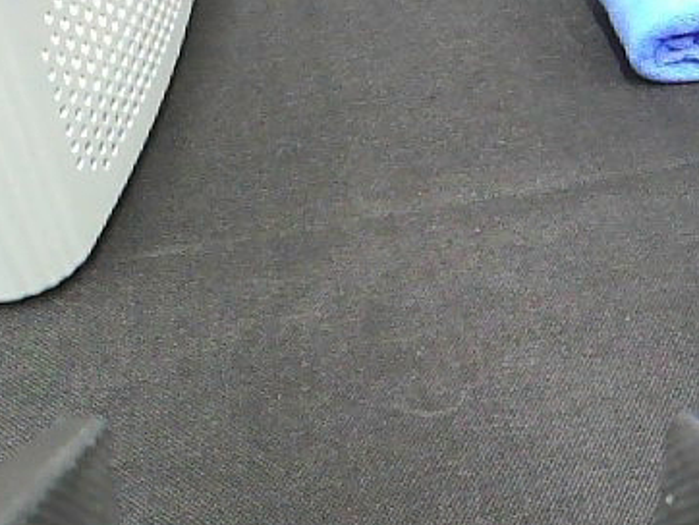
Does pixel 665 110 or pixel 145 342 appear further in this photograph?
pixel 665 110

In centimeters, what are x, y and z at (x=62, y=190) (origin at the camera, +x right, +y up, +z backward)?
(-12.5, 3.2, -42.1)

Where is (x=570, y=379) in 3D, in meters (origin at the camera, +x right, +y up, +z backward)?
(0.097, -0.051, -0.417)

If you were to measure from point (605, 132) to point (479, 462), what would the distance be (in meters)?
0.215

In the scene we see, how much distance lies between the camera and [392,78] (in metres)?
0.547

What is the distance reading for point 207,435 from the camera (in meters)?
0.403

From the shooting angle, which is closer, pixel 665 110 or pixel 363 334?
pixel 363 334

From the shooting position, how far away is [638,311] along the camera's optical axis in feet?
1.441

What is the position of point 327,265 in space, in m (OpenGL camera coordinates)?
(-0.011, -0.001, -0.459)

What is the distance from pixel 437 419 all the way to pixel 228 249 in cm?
13.5

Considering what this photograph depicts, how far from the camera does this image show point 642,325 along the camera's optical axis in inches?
17.11

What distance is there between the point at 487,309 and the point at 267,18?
0.823ft

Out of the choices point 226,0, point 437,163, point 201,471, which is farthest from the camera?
point 226,0

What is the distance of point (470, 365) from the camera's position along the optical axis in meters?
0.422

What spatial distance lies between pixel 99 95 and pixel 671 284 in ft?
0.922

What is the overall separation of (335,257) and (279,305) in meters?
0.039

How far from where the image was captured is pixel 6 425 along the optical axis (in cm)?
40.8

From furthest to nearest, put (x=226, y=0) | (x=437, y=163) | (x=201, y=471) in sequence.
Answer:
(x=226, y=0) > (x=437, y=163) > (x=201, y=471)

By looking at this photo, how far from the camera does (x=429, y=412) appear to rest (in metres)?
0.407

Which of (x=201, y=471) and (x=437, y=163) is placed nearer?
(x=201, y=471)

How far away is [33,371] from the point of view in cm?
42.5

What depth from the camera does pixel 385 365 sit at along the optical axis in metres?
0.422

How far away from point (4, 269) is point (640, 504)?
11.21 inches
